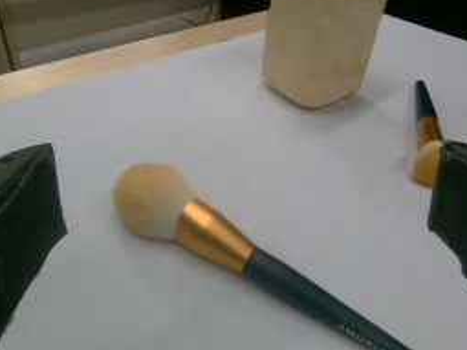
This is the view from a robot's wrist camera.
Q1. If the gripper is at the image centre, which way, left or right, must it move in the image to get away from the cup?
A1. left

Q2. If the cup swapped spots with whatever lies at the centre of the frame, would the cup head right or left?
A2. left

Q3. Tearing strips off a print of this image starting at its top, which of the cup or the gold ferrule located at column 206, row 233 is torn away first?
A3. the cup

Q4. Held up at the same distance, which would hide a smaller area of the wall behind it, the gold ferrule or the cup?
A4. the gold ferrule

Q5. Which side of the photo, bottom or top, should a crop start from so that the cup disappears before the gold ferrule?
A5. top

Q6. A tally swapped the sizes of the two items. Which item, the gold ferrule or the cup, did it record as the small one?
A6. the cup

